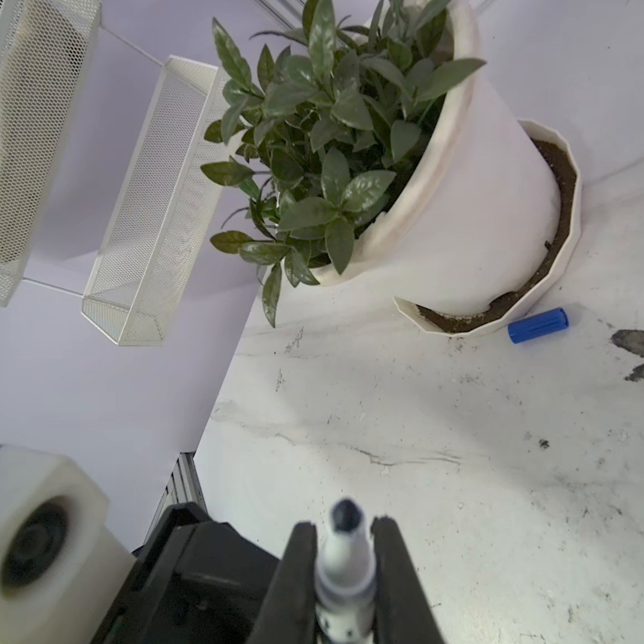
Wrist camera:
> tool tip to the blue cap seen at column 547, row 322, distance please
[metres] Reply in plain English.
About 0.202 m.
> tool tip to the plant pot seen at column 454, row 247, distance please
[metres] Reply in plain English.
About 0.162 m.
